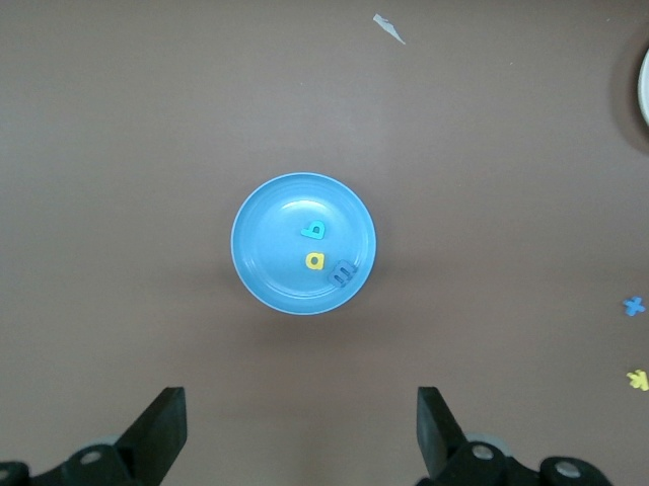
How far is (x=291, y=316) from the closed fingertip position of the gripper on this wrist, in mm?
416

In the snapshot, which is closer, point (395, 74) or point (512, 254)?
point (395, 74)

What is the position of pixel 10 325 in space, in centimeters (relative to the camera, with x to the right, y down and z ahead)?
(-46.3, 11.4, 56.9)

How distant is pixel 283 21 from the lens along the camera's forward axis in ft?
1.692

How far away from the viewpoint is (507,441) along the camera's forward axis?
0.617 metres

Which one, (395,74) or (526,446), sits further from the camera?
(526,446)

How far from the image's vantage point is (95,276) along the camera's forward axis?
562 millimetres

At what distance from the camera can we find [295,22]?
0.516m

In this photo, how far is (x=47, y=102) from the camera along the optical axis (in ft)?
1.721

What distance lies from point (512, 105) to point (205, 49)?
1.390 feet

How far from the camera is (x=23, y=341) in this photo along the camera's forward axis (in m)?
0.574

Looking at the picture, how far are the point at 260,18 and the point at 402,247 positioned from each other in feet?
1.194

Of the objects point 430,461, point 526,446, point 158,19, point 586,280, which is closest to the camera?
point 430,461

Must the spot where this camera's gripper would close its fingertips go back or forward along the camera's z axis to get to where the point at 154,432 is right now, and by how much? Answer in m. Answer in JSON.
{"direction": "back", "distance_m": 0.043}

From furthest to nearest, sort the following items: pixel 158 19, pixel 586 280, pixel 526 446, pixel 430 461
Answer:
pixel 526 446 → pixel 586 280 → pixel 158 19 → pixel 430 461

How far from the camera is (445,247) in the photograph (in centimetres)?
56.6

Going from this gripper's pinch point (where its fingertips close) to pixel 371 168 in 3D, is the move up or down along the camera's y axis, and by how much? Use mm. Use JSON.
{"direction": "up", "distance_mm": 172}

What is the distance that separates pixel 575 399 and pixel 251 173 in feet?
1.974

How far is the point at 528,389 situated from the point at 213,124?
2.005ft

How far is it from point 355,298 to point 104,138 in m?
0.413

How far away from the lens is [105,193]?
544 mm

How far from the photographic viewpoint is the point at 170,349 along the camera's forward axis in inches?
22.86

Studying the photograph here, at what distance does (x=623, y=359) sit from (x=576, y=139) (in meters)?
0.347

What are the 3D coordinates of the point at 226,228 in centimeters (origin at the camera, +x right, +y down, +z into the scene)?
(-14.3, -2.7, 55.5)

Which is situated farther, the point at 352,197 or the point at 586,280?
the point at 586,280

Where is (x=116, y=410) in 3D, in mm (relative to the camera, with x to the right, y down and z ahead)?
(-322, 249, 593)

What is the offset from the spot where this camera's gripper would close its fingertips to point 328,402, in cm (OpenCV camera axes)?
(1.1, 17.5, 43.5)
